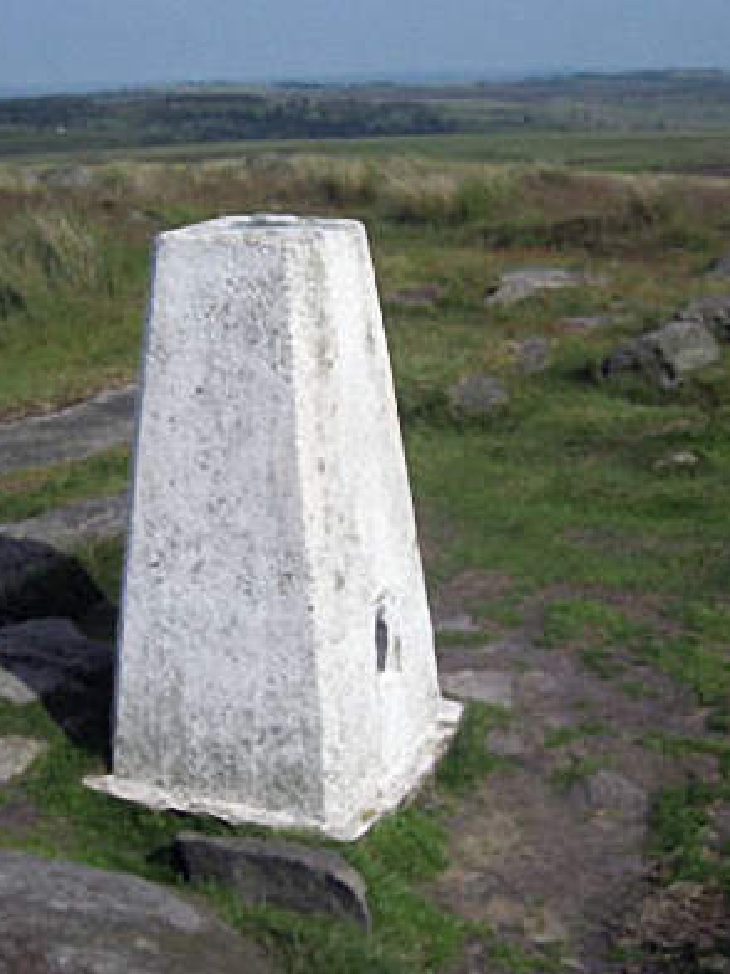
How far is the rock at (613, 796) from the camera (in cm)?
553.1
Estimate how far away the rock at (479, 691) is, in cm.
646.5
